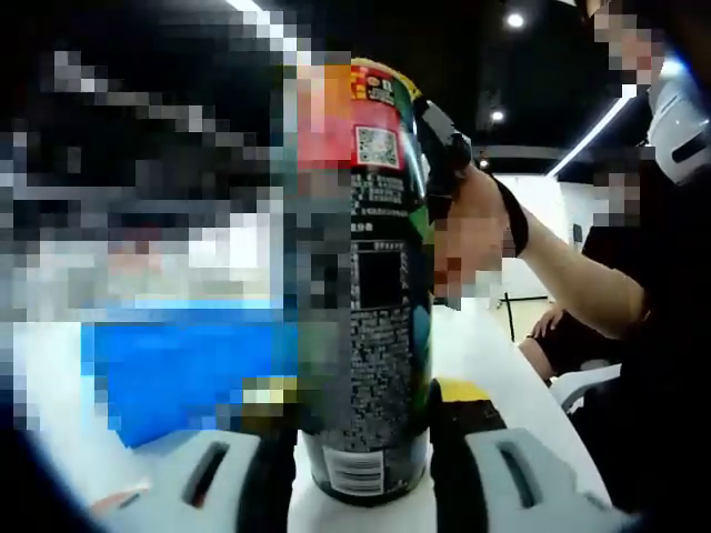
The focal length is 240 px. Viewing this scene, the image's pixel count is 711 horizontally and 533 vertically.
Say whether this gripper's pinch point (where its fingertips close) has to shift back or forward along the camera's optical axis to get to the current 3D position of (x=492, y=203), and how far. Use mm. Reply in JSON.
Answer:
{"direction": "forward", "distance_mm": 60}

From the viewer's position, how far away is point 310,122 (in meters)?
0.067

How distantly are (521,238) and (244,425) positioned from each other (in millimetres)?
244

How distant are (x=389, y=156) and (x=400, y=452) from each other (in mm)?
108

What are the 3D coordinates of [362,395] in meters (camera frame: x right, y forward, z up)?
(0.000, 0.068, -0.040)

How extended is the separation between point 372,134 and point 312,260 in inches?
1.78

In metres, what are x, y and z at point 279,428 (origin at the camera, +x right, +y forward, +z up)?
(-0.029, 0.064, -0.053)

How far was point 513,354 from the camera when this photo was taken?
0.241m

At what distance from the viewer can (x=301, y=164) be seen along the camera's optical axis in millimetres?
69

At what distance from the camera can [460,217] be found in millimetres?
188

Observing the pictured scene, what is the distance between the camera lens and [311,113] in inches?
2.65

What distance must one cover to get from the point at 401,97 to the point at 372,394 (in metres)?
0.111

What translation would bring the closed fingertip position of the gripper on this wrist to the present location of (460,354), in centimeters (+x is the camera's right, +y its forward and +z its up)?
(12.7, 14.8, -5.6)

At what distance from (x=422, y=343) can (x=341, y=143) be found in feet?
0.232

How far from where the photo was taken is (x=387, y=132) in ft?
0.229

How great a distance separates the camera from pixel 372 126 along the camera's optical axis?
0.222ft

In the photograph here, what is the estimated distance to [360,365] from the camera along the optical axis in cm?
6.7

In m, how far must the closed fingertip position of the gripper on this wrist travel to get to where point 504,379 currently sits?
0.169

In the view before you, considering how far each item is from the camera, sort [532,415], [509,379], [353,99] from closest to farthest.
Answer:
[353,99], [532,415], [509,379]

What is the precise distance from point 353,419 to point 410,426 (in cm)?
2.3

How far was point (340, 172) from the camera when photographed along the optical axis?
67 mm

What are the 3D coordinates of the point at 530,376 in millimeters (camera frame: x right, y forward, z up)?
(171, 178, -108)

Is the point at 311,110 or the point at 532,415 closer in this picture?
the point at 311,110

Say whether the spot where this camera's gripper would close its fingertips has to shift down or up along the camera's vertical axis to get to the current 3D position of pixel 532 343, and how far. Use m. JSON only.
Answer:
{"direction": "down", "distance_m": 0.189}

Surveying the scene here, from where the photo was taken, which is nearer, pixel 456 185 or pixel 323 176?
pixel 323 176

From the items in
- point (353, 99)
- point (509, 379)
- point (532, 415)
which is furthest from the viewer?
point (509, 379)
